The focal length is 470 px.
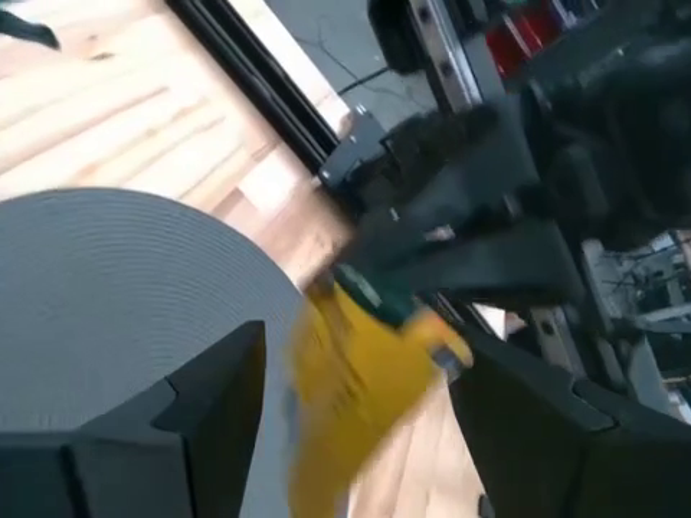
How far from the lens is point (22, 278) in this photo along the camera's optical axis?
0.285m

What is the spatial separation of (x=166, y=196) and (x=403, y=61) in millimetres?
275

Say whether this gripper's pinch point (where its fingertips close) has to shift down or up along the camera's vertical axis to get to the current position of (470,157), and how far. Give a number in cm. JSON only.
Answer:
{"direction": "up", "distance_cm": 5.1}

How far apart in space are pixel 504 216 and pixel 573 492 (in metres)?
0.111

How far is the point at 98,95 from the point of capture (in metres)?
0.384

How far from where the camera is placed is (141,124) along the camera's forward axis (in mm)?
408

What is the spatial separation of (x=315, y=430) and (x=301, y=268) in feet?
1.296

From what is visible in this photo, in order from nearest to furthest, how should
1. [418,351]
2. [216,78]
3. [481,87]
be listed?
[418,351]
[481,87]
[216,78]

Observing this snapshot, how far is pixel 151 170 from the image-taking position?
1.299ft

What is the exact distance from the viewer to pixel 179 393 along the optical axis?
6.8 cm

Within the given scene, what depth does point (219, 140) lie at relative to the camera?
1.555ft

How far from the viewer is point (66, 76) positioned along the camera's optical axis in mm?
369

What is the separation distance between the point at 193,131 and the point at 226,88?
94 mm

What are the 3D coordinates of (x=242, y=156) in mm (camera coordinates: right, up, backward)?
(-110, 109, -490)

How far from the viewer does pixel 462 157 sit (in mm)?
146

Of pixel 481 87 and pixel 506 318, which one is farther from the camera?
pixel 506 318

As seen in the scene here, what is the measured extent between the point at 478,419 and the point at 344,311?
0.111 feet

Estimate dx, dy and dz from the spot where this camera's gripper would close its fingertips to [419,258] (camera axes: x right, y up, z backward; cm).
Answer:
(2.0, 2.0, -3.8)

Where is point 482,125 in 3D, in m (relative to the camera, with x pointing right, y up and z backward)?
(0.042, 0.041, -0.145)

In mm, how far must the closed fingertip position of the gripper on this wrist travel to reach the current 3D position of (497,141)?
78

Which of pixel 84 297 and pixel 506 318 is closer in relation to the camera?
pixel 84 297

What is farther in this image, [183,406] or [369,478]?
[369,478]

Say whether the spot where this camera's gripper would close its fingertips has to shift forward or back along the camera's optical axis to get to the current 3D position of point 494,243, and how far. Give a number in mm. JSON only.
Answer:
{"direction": "forward", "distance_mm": 41}

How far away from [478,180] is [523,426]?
90 mm

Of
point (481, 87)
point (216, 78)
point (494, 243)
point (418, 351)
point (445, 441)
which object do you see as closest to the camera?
point (418, 351)

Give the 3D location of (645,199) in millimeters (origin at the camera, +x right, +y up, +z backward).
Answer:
(94, 19, -152)

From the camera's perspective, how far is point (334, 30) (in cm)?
275.6
